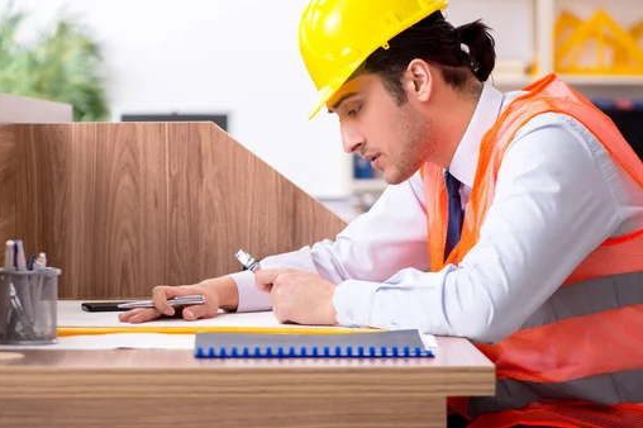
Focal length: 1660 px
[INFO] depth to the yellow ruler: 2.30 meters
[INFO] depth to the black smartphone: 2.47 meters
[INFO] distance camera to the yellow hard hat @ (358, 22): 2.40 meters
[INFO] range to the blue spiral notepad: 2.07 meters
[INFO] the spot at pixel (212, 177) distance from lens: 2.69 meters
